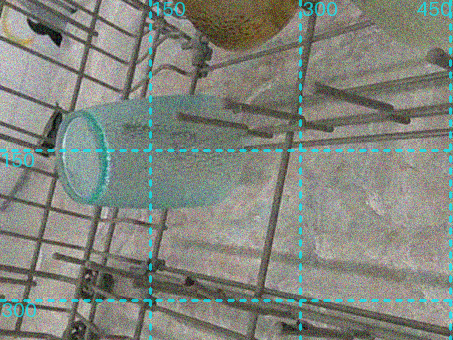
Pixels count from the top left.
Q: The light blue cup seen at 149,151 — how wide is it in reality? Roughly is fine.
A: Approximately 65 millimeters.
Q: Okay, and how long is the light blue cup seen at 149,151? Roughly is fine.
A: Approximately 114 millimeters.
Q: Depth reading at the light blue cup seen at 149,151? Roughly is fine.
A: Approximately 266 millimeters.
